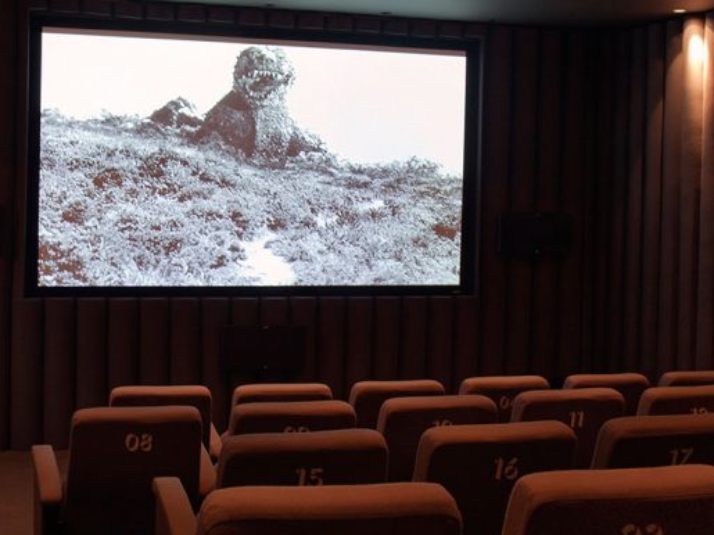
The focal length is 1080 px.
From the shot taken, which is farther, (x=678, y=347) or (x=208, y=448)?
(x=678, y=347)

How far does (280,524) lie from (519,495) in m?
0.49

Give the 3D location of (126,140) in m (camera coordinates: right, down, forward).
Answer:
(-1.73, -0.95, 7.93)

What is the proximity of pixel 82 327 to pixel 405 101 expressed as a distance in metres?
3.15

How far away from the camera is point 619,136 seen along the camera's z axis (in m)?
9.17

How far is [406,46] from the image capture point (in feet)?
28.6

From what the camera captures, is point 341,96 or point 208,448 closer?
point 208,448

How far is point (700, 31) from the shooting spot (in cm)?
823

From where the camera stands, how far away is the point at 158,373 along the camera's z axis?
8048mm

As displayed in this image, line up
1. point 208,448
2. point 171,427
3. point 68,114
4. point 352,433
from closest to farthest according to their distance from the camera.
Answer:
point 352,433, point 171,427, point 208,448, point 68,114

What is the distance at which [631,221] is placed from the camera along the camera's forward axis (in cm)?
906

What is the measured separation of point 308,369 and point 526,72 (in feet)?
10.1

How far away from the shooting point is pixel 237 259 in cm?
830

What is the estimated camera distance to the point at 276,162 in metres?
8.37

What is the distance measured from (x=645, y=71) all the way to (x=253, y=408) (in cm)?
600

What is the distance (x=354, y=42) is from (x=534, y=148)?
1.82 meters

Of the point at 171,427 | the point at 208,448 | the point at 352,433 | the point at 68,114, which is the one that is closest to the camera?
the point at 352,433

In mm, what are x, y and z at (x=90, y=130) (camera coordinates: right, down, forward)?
(-1981, -1015, 7847)

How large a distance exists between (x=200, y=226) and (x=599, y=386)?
12.5 feet

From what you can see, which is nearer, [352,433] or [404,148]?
[352,433]

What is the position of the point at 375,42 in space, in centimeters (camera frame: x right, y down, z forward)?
(14, -182, 862)

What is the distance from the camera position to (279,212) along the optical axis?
8420mm

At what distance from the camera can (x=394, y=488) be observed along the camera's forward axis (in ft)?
6.88
